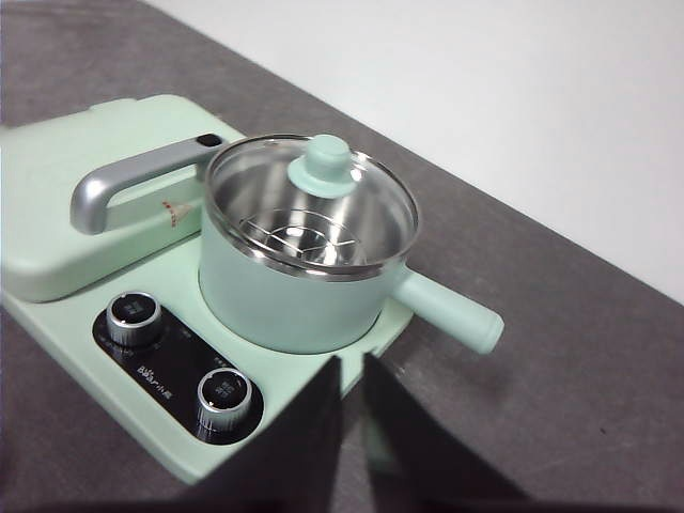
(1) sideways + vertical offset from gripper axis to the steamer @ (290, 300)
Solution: Left 4.0 cm, then down 7.0 cm
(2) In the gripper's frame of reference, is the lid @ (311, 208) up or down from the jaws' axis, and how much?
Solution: Down 3.8 cm
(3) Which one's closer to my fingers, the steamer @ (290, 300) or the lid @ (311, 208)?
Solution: The steamer
